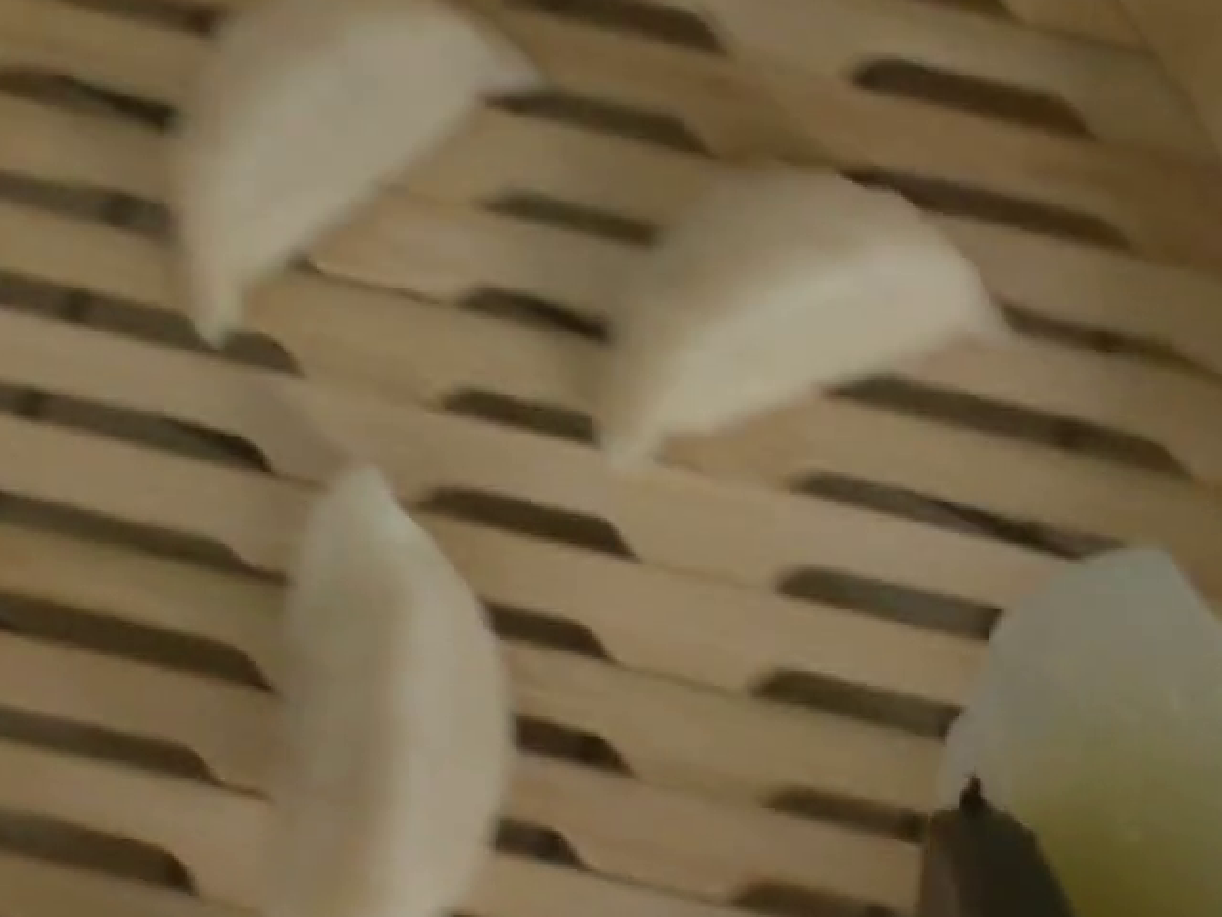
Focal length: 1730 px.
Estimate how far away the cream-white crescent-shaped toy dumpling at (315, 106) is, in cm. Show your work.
Actual span ≈ 4.8 cm
Edges: (176, 221), (442, 3)
Span in pixels = √((442 − 176)² + (221 − 3)²) = 344 px
Depth = focal length × actual span ÷ span in pixels = 1730 × 4.8 ÷ 344 = 24.1 cm
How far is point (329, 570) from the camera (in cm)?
22.3
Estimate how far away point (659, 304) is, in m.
0.241
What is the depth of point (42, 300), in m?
0.243
